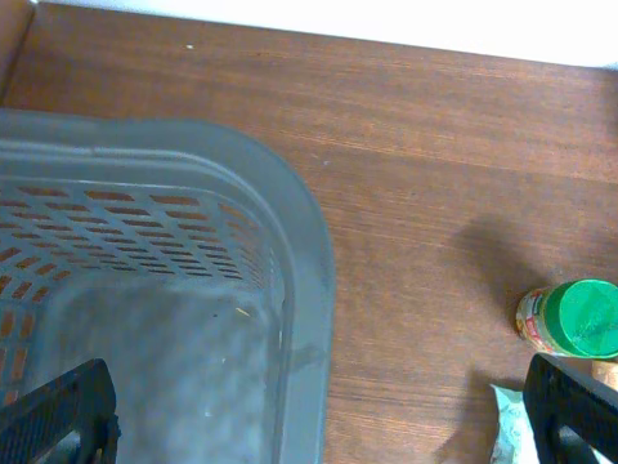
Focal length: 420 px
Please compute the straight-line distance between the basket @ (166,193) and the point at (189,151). 3.9 cm.
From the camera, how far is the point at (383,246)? 45.3 cm.
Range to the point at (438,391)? 41.4 cm.
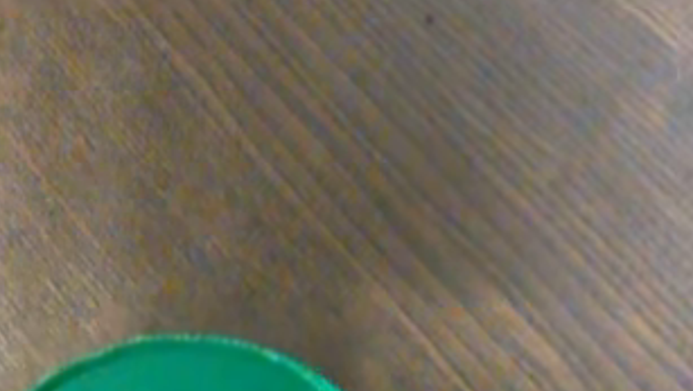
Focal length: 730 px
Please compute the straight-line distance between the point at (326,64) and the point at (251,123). 2.7 cm.
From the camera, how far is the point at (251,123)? 19.9 cm.
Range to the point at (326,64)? 20.7 cm.
